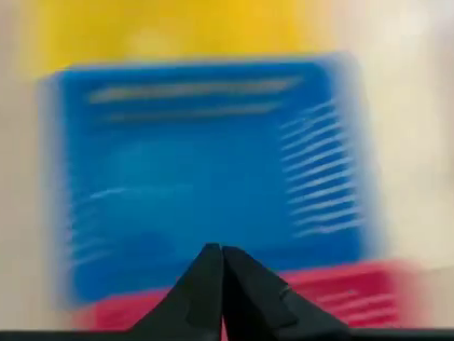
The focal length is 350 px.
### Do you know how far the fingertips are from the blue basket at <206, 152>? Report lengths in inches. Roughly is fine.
5

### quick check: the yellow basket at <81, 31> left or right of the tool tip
left

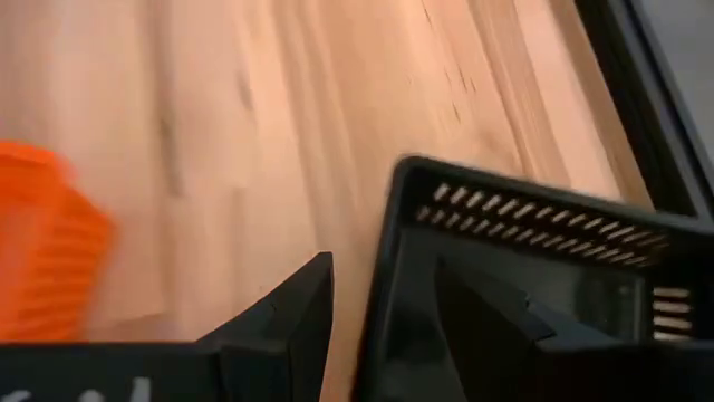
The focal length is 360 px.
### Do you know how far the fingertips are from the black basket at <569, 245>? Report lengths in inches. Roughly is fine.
4

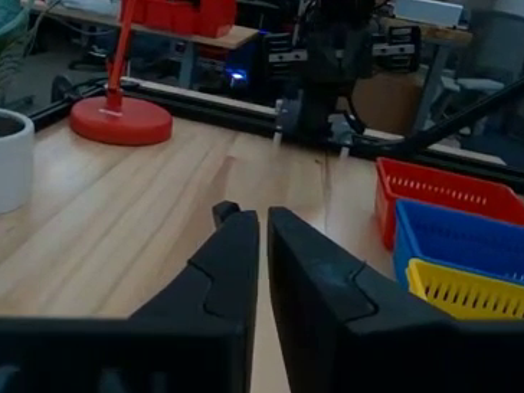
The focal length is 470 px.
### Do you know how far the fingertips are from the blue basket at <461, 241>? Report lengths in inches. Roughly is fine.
16

